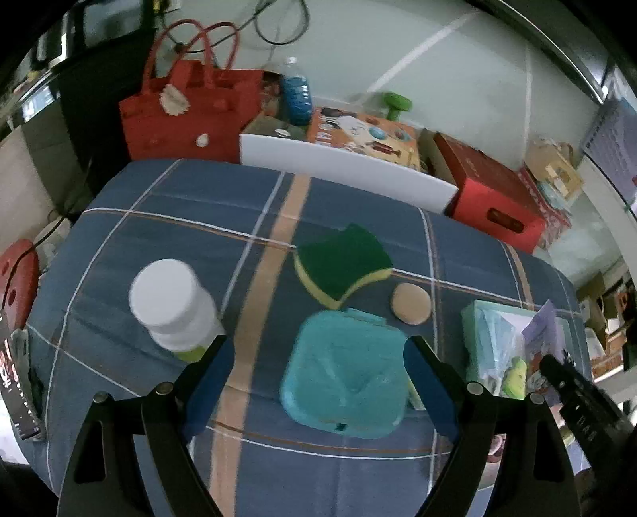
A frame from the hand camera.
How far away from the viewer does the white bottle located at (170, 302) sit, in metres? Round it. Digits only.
0.13
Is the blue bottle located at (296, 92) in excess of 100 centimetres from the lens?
no
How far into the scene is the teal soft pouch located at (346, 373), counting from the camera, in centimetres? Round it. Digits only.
14
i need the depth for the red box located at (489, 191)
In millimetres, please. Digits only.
426
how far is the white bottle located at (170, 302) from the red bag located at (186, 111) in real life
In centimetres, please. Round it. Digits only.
40
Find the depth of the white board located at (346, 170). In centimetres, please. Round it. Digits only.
39
